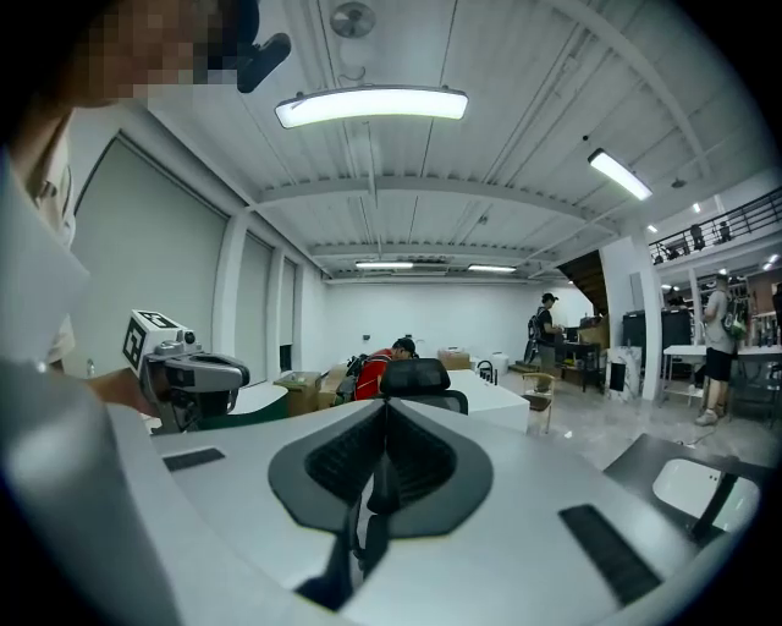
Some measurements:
Input: How broad is the headrest located at [413, 377] in cm?
Output: 18.3
Input: Measure longest side of the headrest located at [413, 377]. [cm]
Output: 34.0
Input: What's the depth of the headrest located at [413, 377] in this frame in cm?
Output: 94.7
